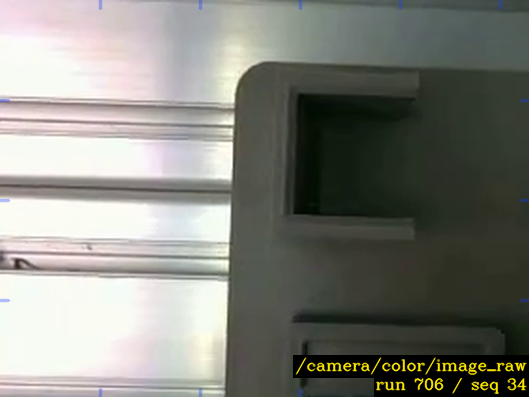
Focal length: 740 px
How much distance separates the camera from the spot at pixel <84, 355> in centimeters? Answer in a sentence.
Its depth is about 22.0 cm.
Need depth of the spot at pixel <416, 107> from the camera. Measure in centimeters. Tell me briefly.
20.4 cm.
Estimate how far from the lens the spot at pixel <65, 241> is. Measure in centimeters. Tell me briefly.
About 22.2 cm from the camera.
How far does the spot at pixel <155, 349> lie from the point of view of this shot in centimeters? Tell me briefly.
Roughly 21.8 cm from the viewpoint.
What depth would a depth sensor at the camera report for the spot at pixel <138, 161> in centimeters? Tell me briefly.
Around 21.9 cm.
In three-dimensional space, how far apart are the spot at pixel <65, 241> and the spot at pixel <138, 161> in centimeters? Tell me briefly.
About 3.1 cm, straight-line.
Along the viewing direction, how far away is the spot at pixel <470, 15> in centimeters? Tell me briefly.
Maybe 20.8 cm.
